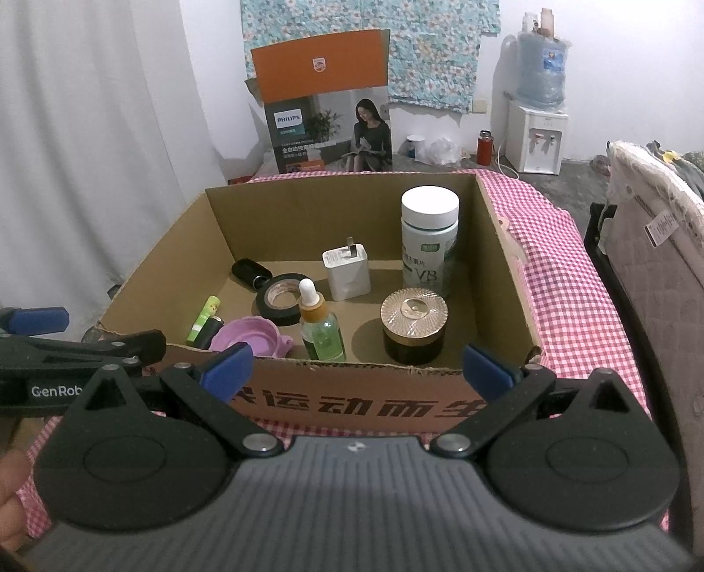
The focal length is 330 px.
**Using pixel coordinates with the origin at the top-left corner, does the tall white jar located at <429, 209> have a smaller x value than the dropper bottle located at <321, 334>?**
no

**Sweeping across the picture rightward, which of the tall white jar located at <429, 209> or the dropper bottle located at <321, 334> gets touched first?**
the dropper bottle

